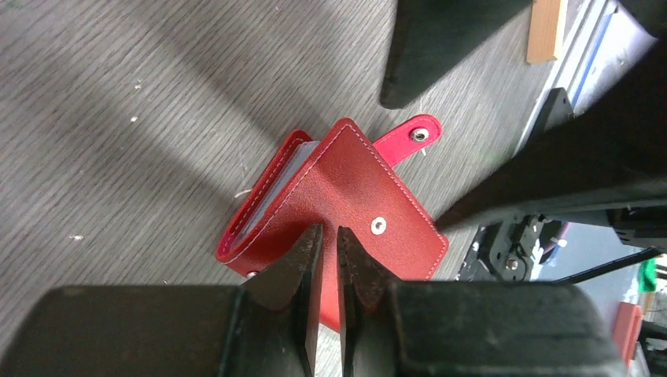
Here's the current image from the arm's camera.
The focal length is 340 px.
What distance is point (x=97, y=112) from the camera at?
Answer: about 115 mm
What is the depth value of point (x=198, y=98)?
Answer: about 134 mm
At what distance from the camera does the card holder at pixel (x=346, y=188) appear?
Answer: about 154 mm
